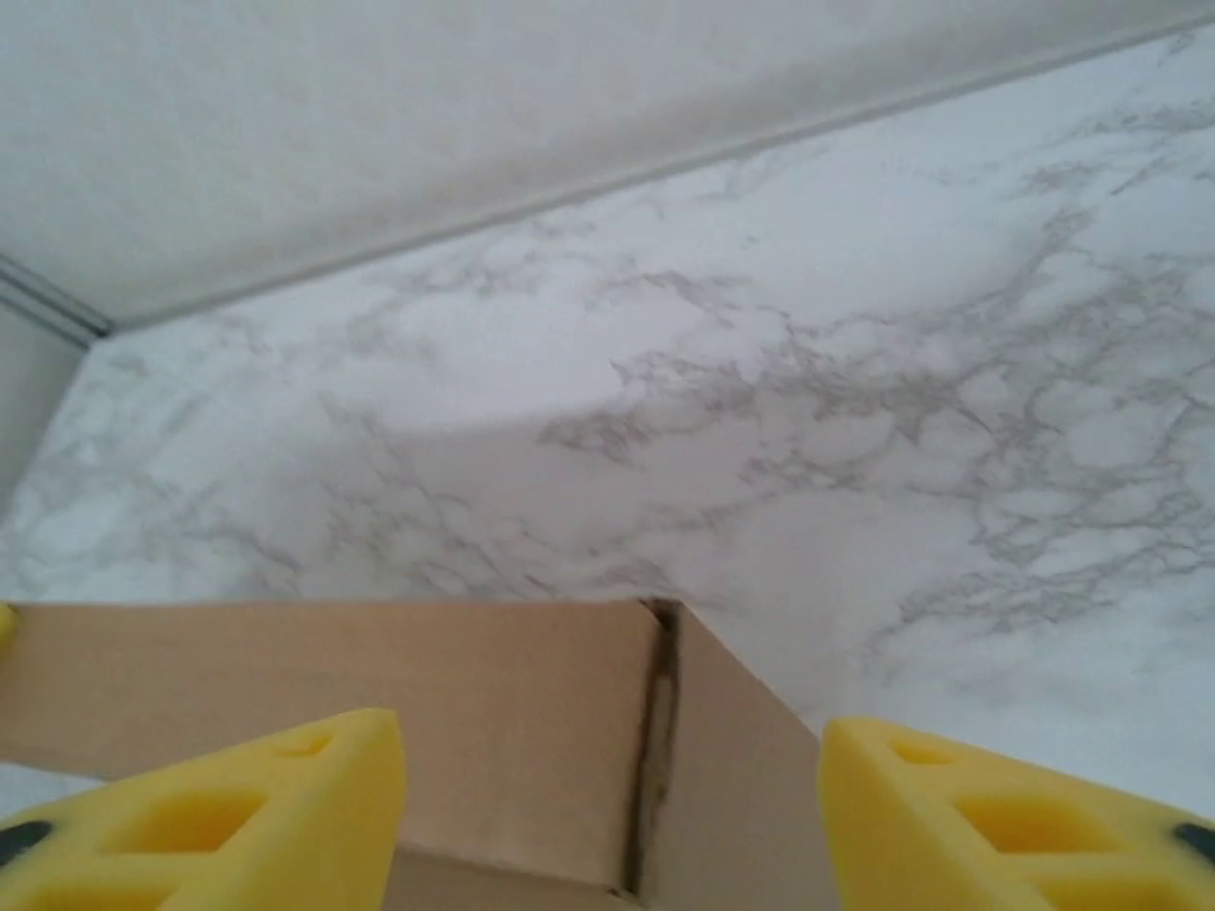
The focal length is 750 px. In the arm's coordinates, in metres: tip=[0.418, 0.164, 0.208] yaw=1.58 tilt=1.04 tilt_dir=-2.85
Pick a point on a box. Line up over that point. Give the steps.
Box: at (600, 763)
Going straight down, the gripper lands at: (873, 854)
Gap right in the image ≈ -0.020 m
Gap up in the image ≈ 0.006 m
Image right, in the arm's axes = (cos(yaw), sin(yaw)) = (cos(1.58), sin(1.58)) = (-0.009, 1.000)
Image up, in the arm's axes = (-sin(yaw), cos(yaw)) = (-1.000, -0.009)
Move = gap right · image right + gap up · image up = -0.020 · (-0.009, 1.000) + 0.006 · (-1.000, -0.009) = (-0.006, -0.020) m
Target = tip + move = (0.418, 0.164) + (-0.006, -0.020) = (0.412, 0.144) m
Length of the move = √((-0.006)² + (-0.020)²) = 0.021 m
Lined up to begin with (within 0.02 m)? 0.021 ≥ 0.02, so no
